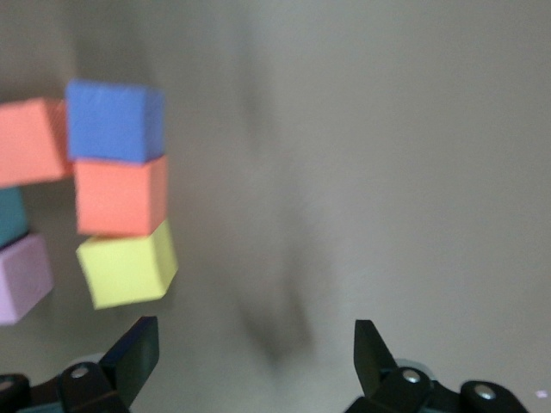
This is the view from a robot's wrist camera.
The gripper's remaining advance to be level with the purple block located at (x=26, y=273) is 151 mm.
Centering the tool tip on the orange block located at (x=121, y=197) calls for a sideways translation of 121 mm left.
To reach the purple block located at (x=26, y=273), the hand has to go left.
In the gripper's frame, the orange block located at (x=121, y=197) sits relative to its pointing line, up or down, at 63 mm up.
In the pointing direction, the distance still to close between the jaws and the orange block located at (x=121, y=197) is 121 mm.
